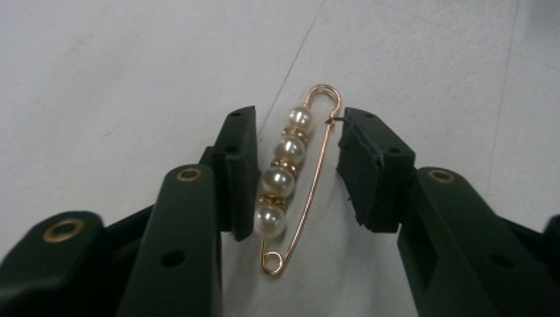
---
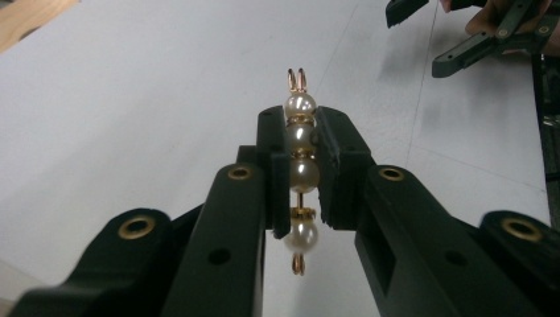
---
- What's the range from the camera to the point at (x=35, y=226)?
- 0.191 m
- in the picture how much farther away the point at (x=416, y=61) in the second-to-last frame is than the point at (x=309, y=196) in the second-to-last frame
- 0.025 m
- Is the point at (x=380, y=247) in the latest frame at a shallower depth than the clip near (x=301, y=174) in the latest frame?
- yes
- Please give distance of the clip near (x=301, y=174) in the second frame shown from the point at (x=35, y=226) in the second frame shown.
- 0.196 m
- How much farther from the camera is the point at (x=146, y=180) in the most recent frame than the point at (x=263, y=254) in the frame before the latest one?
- 0.114 m
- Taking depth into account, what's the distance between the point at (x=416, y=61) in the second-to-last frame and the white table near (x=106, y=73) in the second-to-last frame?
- 0.137 m
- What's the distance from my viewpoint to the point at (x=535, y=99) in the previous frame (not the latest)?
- 0.131 m
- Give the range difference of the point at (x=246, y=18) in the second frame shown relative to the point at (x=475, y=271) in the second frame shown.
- 0.278 m
